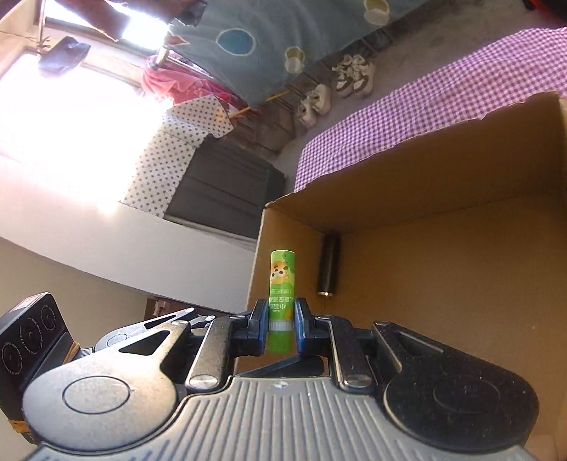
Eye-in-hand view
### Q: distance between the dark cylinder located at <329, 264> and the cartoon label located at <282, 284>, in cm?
19.5cm

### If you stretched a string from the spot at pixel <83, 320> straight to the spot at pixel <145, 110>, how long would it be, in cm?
140.0cm

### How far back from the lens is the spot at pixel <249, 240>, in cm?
125.9cm

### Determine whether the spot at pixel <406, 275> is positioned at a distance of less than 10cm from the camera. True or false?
false

